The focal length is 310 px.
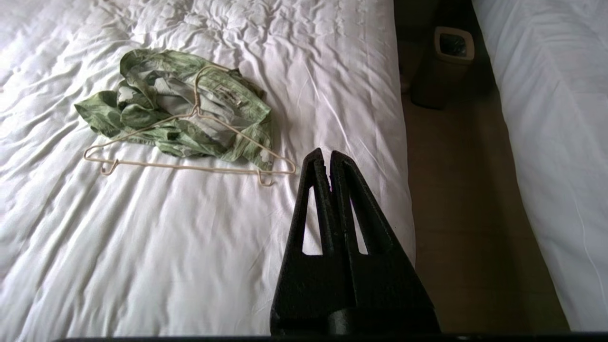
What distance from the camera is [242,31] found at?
81.3 centimetres

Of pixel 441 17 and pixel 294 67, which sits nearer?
pixel 294 67

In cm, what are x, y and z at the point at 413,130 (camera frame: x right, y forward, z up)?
(52.8, 147.1, 19.7)

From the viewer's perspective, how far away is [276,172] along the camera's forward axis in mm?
567

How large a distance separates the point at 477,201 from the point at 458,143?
0.31 m

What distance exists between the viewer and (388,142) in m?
0.63

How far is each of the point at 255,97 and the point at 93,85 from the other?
386 millimetres

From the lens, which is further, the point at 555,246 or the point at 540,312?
the point at 540,312

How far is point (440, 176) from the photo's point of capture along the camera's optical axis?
4.360ft

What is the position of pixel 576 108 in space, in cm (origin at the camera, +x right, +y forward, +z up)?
(72.3, 79.8, 16.9)

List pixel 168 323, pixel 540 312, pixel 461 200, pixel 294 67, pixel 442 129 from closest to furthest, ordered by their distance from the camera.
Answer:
pixel 168 323 < pixel 294 67 < pixel 540 312 < pixel 461 200 < pixel 442 129

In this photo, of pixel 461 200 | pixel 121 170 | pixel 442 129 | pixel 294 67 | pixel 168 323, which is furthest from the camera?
pixel 442 129

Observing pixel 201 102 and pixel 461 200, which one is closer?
pixel 201 102

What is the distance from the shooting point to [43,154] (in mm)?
580

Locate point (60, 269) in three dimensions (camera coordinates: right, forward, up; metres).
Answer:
(-0.376, 0.464, -0.151)

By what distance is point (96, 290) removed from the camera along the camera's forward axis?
45.3cm

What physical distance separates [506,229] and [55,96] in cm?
149.4

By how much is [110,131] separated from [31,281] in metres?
0.29

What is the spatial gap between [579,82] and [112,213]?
1164mm

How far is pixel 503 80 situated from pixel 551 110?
11.78 inches

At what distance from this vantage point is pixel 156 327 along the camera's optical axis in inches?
16.97

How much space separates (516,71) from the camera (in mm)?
1051

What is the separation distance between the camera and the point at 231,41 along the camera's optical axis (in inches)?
31.02
